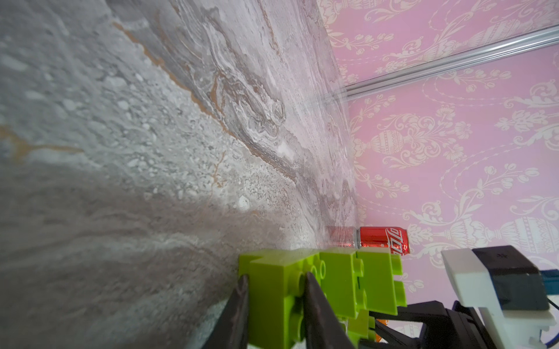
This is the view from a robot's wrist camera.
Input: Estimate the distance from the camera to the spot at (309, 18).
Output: 13.2 in.
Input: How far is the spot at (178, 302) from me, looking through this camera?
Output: 3.2 in.
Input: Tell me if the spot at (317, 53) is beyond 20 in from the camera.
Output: No.
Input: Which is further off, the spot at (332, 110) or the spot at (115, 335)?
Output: The spot at (332, 110).
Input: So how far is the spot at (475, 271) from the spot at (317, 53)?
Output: 13.9 in.
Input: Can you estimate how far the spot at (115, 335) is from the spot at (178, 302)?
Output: 0.9 in.
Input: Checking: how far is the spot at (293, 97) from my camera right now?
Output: 8.9 in.
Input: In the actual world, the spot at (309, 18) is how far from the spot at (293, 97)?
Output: 7.9 in.
